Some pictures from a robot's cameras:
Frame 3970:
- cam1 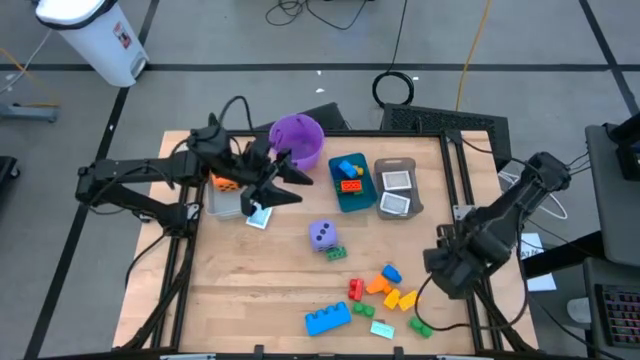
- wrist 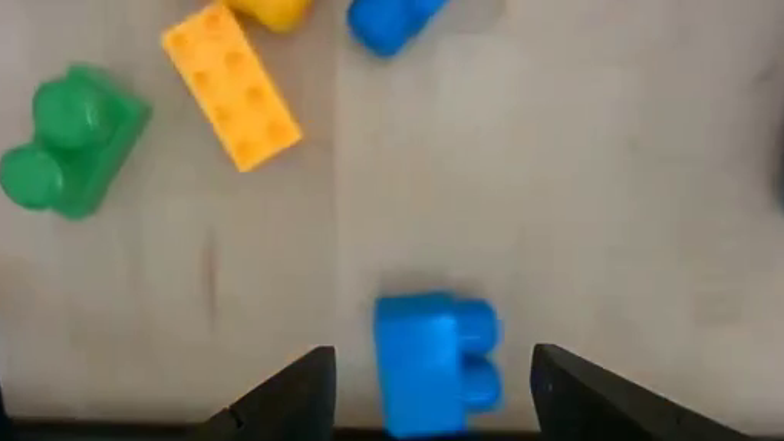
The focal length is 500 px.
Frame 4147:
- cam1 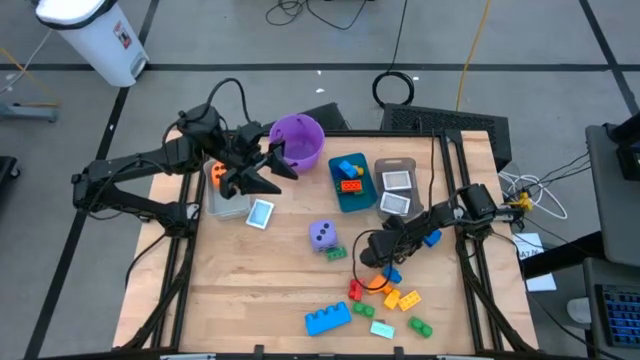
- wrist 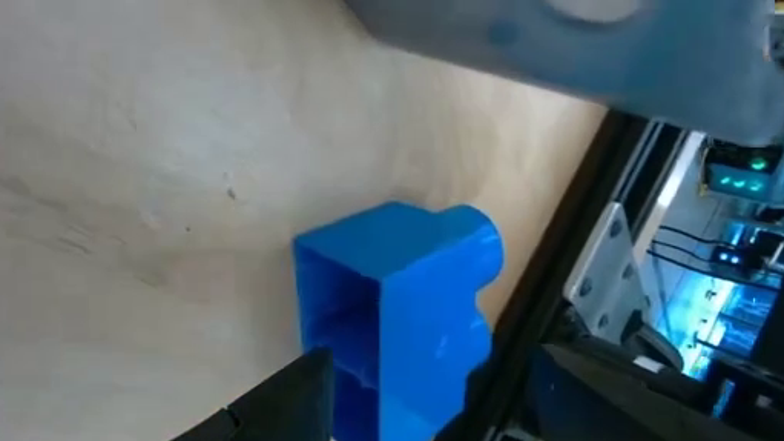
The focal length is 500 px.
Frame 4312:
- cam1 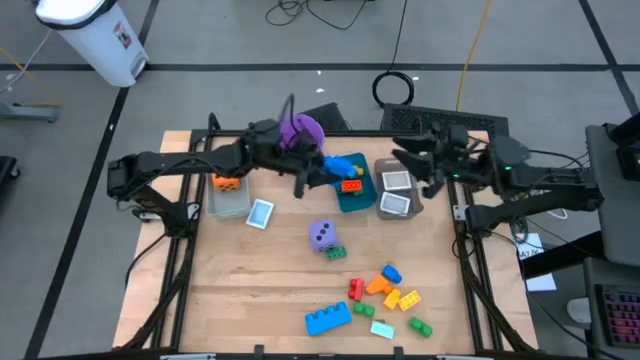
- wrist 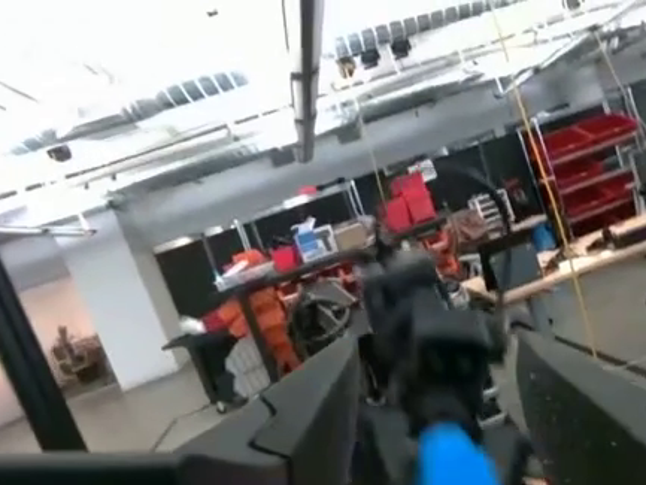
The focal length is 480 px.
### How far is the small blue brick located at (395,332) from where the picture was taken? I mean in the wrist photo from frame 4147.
Roughly 11.7 cm.

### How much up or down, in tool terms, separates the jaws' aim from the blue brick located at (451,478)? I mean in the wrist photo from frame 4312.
Move 10.8 cm down.

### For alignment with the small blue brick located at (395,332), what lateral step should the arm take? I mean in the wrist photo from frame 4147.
Best guess: 0.8 cm left.

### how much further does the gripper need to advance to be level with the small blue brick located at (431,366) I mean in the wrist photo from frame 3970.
About 10.1 cm.

